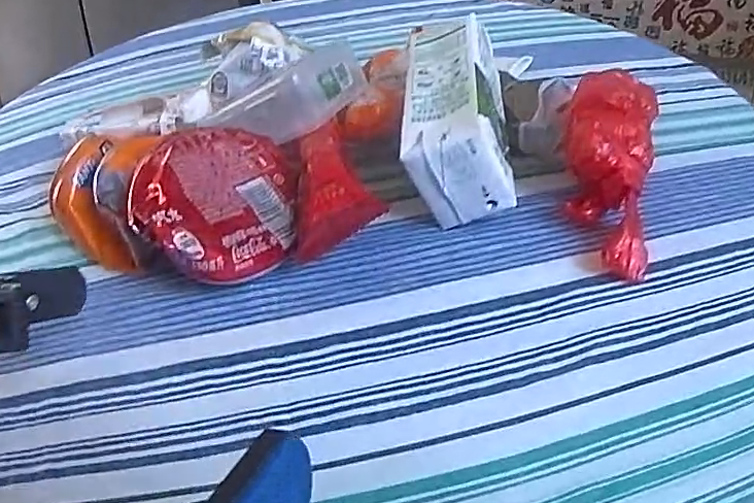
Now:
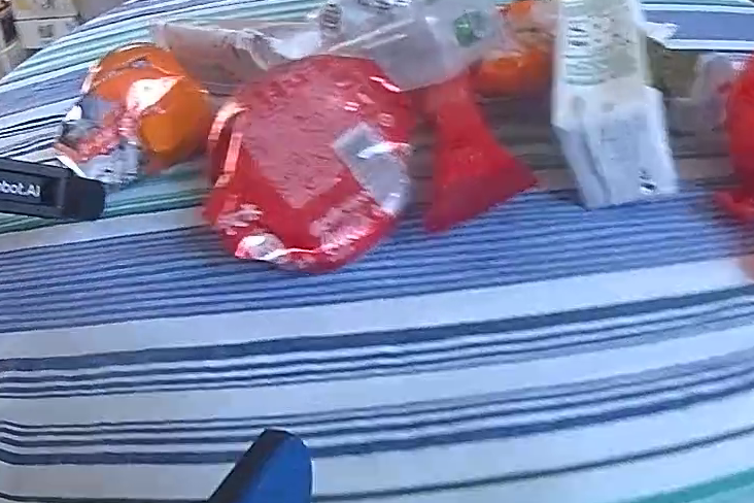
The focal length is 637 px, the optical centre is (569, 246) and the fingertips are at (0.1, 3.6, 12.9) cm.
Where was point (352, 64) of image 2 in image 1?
[234, 123]
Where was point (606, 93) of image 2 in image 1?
[444, 125]
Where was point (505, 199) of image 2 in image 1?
[363, 227]
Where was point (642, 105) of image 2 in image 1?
[476, 132]
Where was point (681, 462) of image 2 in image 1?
[524, 430]
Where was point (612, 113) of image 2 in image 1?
[448, 142]
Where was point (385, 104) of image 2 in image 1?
[264, 155]
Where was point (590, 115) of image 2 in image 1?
[431, 146]
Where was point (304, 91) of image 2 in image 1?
[193, 150]
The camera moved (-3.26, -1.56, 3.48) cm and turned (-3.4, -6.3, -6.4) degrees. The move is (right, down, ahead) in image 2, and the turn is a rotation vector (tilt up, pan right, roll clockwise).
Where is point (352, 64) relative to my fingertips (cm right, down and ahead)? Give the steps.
Same point in image 1: (234, 123)
Lens distortion: too large to triangulate
Depth ~ 25.2 cm
Right of the camera ~ -9.2 cm
Down from the camera ~ -7.8 cm
From the fingertips = (right, down, depth) - fingertips = (-9.2, -7.8, 25.2) - (0.1, 3.6, 12.9) = (-9.3, -11.4, 12.3) cm
Between the fingers? no
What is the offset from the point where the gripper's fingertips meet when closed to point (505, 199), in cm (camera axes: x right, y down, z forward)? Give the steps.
Same point in image 1: (363, 227)
Lens distortion: too large to triangulate
Depth ~ 24.9 cm
Right of the camera = (x - centre x) * depth / focal length = (505 - 569) * 24.9 / 637 = -2.5 cm
Down from the camera = (y - centre y) * depth / focal length = (199 - 246) * 24.9 / 637 = -1.8 cm
From the fingertips = (right, down, depth) - fingertips = (-2.5, -1.8, 24.9) - (0.1, 3.6, 12.9) = (-2.6, -5.4, 12.0) cm
Between the fingers? no
